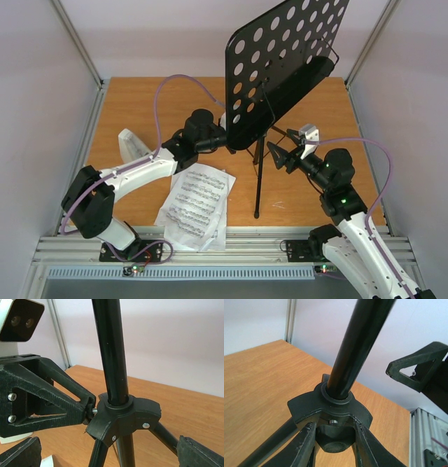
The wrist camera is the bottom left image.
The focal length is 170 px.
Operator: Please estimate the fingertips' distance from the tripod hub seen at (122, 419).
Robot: 0.049 m
